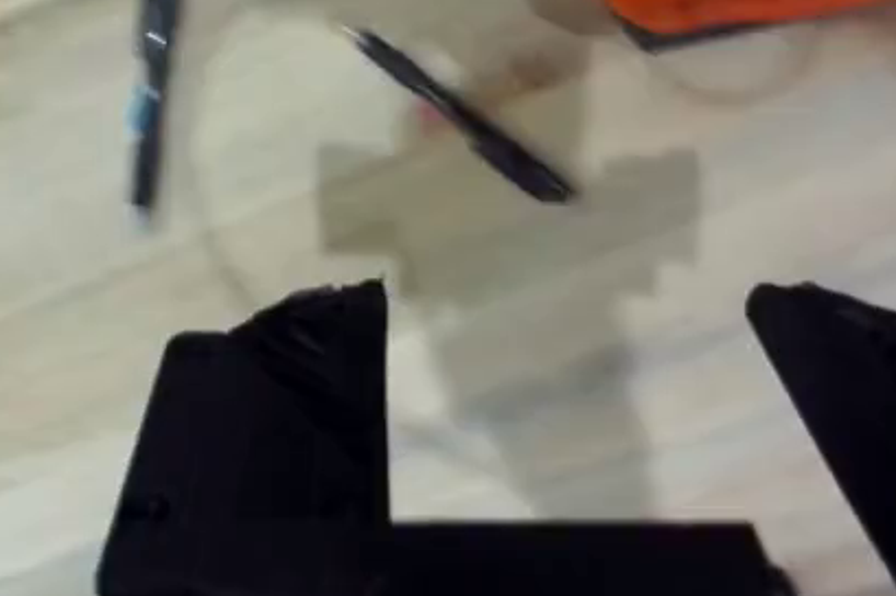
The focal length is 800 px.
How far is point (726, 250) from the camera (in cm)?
41.1
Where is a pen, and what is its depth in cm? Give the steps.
Location: (494, 145)
Edge pixels: (342, 28), (565, 201)
Size in the image = sqrt((565 - 342)^2 + (201 - 28)^2) = 282 px
True size ≈ 14.1 cm
Depth = focal length * true size / size in the image = 800 * 14.1 / 282 = 40.0 cm
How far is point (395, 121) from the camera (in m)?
0.406
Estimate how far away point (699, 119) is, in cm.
39.9
